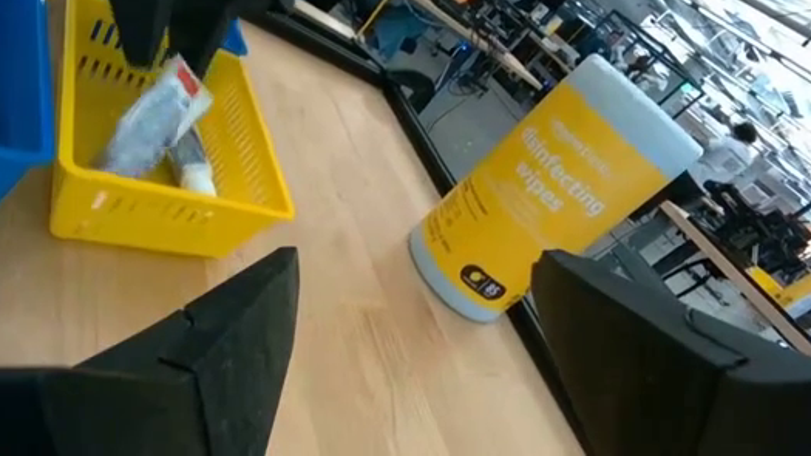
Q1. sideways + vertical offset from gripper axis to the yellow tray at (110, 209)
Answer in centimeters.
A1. It's 12.2 cm left and 3.2 cm down.

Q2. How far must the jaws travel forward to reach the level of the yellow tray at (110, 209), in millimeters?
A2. 103 mm from the fingertips.

